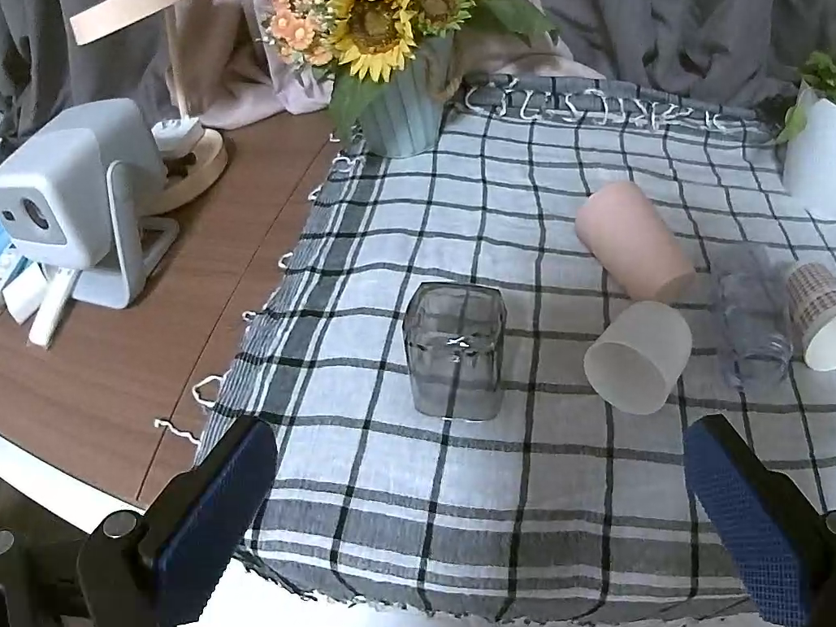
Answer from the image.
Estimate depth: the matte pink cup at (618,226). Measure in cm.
Somewhere near 41.2 cm.

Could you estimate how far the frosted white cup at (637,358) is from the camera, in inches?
Depth: 12.5 in.

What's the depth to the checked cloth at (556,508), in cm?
30.1 cm, roughly.

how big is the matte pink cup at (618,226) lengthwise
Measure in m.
Roughly 0.114 m.

